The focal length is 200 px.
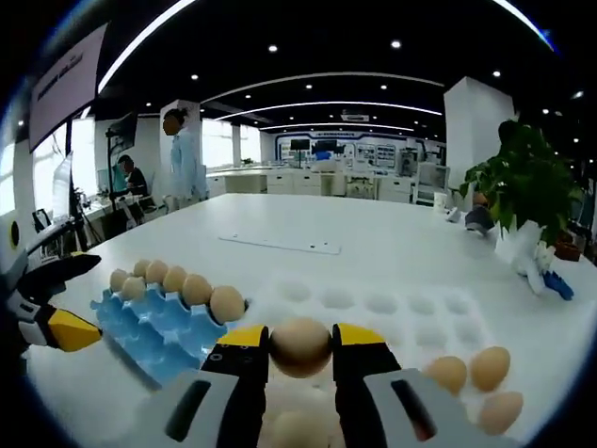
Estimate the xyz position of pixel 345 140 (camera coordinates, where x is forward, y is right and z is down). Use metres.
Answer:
(5.964, 1.506, -2.731)

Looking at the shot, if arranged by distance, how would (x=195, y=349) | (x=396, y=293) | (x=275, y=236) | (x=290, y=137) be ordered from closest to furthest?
(x=195, y=349), (x=396, y=293), (x=275, y=236), (x=290, y=137)

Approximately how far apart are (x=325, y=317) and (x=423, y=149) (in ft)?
23.565

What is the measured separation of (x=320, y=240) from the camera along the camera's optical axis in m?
0.466

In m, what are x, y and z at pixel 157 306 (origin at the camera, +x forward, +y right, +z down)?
(0.197, -0.186, 0.106)

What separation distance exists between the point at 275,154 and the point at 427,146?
5.235 m

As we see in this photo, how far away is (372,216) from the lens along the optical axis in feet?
2.154

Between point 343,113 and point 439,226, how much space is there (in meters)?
6.263

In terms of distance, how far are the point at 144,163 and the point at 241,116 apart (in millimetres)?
3355

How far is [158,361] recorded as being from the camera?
118 millimetres

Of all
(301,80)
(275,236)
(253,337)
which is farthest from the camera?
(301,80)

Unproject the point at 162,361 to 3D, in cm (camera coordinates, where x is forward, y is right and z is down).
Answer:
(12.0, -13.1, 12.9)

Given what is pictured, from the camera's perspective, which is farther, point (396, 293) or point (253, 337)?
point (396, 293)

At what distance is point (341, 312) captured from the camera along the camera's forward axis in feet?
0.644

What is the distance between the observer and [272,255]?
1.298ft

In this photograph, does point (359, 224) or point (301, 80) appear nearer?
point (359, 224)

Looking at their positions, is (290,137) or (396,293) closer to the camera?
(396,293)

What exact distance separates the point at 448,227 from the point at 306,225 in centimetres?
50.4

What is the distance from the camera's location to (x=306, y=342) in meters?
0.092

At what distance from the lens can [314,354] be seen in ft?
0.291

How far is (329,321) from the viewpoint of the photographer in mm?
185

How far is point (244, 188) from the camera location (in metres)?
3.500

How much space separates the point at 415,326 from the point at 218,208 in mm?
815
